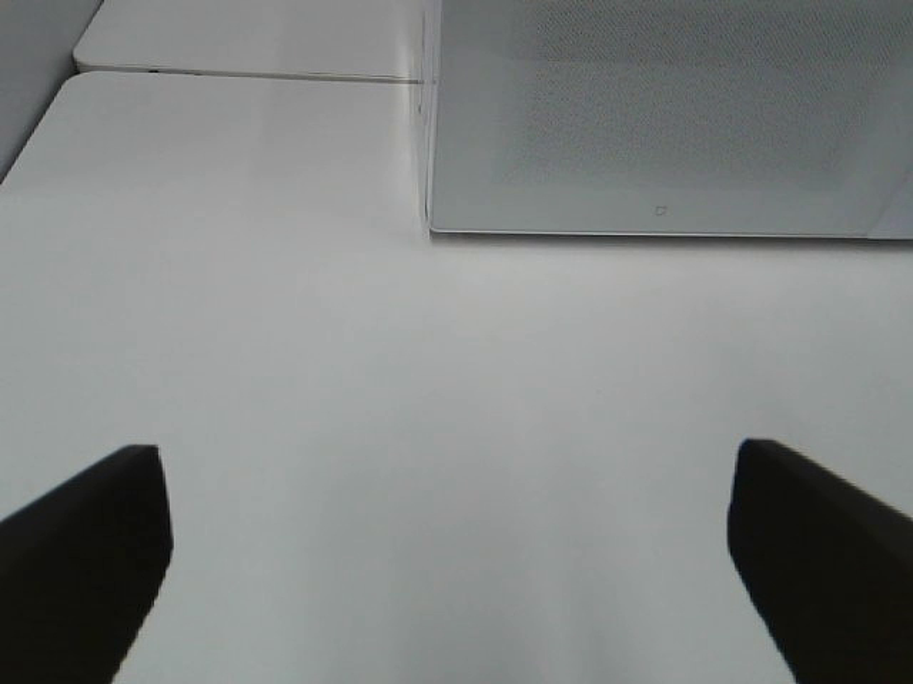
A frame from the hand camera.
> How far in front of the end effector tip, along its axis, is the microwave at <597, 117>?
Looks like 365 millimetres.
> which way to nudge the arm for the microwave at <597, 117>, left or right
Easy: right.
